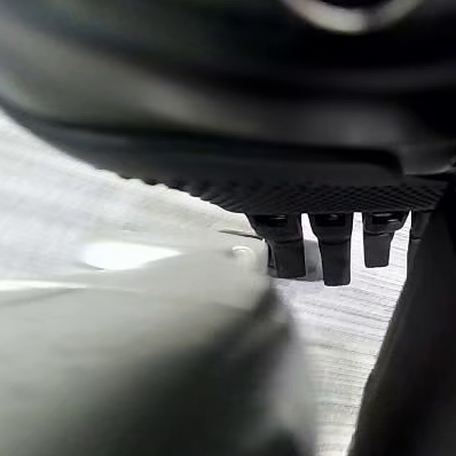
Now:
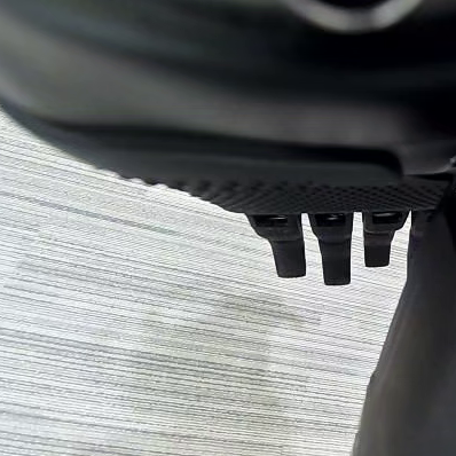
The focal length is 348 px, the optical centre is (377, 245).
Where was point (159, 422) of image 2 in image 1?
hidden
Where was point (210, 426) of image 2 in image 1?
hidden
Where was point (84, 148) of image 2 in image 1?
on the gripper
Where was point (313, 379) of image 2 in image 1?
hidden
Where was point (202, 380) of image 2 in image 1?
hidden
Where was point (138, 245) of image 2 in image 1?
hidden
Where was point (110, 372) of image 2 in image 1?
hidden
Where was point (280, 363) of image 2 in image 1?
hidden
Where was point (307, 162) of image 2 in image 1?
on the gripper
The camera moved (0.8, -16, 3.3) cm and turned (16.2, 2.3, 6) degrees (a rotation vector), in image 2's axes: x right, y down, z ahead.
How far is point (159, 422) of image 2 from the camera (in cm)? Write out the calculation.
In image 1: hidden, so can't triangulate
Depth ≈ 46.6 cm
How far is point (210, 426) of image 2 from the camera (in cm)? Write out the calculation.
In image 1: hidden, so can't triangulate
Depth ≈ 48.2 cm
